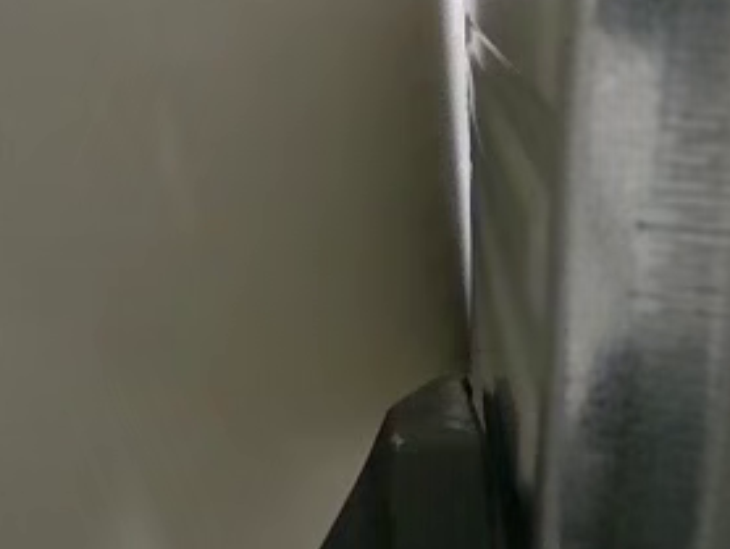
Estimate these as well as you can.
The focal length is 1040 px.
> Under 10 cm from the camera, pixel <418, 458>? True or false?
True.
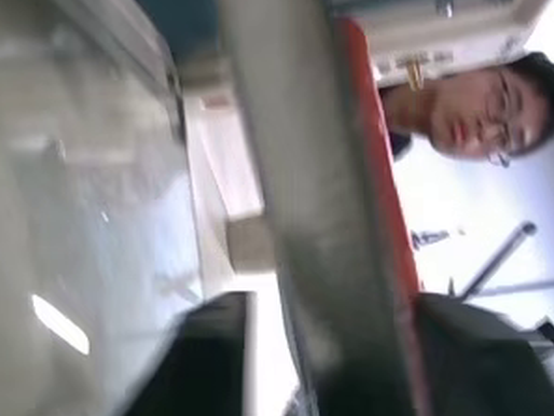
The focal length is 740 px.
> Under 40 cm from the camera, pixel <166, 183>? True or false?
True.
